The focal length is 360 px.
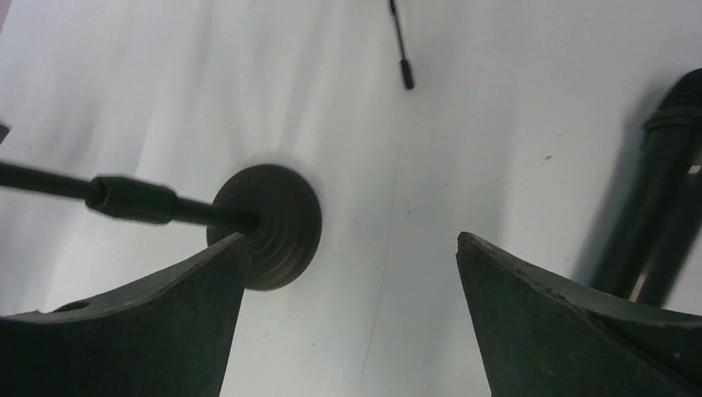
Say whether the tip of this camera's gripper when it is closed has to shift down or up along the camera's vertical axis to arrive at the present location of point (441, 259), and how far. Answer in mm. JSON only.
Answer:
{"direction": "down", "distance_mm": 26}

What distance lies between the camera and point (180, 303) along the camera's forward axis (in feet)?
0.299

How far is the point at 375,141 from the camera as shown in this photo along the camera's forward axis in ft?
0.964

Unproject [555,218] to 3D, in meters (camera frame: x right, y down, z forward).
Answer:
(0.135, 0.013, 0.237)

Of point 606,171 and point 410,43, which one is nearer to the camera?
point 606,171

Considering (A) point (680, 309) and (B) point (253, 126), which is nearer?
(A) point (680, 309)

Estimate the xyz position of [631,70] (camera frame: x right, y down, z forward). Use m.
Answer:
(0.187, -0.087, 0.238)

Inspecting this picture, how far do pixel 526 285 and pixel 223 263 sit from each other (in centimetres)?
9.2

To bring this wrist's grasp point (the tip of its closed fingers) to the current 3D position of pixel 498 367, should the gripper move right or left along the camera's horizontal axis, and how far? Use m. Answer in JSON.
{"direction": "right", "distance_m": 0.045}

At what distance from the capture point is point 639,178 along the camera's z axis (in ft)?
0.672

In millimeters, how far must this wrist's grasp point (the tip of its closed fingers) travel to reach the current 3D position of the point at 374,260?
130

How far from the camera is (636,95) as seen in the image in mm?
234

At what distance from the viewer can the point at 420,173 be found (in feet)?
0.904

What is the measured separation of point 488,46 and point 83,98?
47.9 centimetres

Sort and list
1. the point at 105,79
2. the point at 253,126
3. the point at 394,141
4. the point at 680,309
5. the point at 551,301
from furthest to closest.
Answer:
the point at 105,79
the point at 253,126
the point at 394,141
the point at 680,309
the point at 551,301

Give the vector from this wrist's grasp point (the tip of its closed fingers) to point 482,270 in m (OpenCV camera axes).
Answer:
(0.045, 0.007, -0.027)

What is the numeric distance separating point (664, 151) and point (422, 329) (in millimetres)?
181

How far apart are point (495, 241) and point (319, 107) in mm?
186

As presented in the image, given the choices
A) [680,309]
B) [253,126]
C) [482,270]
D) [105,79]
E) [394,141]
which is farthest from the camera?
[105,79]

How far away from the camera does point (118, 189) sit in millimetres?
182

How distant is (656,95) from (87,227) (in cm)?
53.5

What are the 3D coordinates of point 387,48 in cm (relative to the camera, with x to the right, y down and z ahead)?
(2.8, -13.1, 30.7)

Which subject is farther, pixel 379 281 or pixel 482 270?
pixel 379 281

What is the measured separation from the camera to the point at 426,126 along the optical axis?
0.281 meters

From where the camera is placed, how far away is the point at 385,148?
0.950ft

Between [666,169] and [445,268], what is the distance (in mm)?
139

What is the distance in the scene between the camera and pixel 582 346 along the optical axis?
2.71 inches
